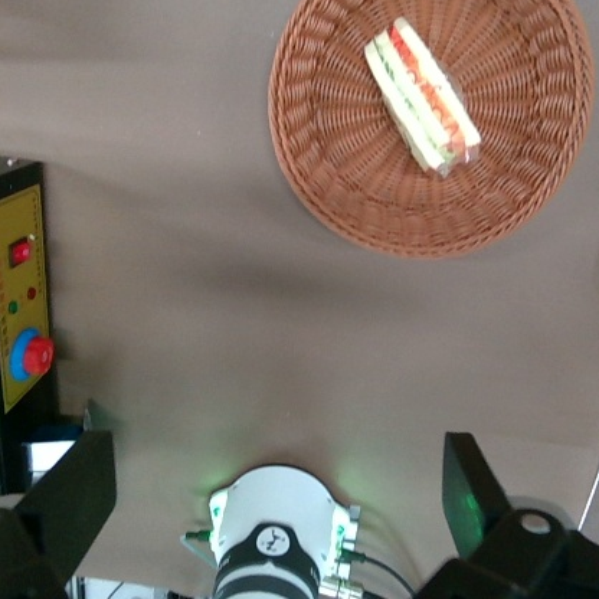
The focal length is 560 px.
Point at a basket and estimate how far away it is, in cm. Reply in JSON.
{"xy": [336, 161], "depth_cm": 57.4}
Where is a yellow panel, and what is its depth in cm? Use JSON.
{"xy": [10, 290], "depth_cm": 57.1}
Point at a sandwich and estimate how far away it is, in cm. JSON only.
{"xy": [424, 95], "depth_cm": 47.0}
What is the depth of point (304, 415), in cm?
70.2
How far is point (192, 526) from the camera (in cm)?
77.9
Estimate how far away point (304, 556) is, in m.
0.622
